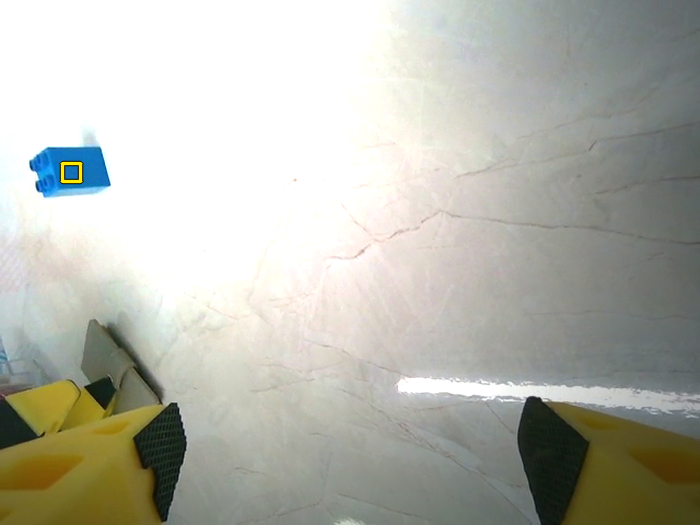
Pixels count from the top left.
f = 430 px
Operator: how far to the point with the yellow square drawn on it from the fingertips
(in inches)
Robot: 12.8
